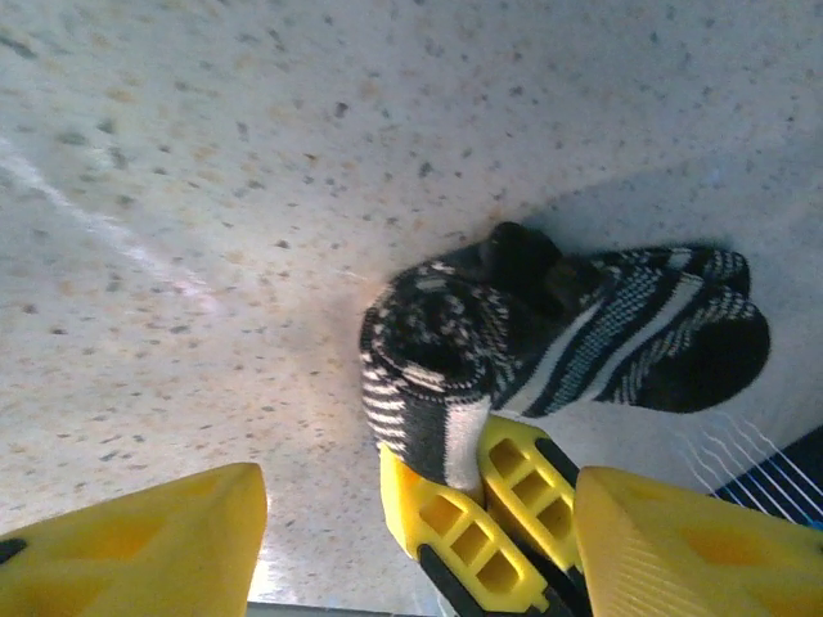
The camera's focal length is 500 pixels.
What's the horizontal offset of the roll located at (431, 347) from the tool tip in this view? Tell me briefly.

0.003 meters right or so.

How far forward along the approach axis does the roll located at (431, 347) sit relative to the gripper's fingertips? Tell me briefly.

Roughly 0.043 meters.

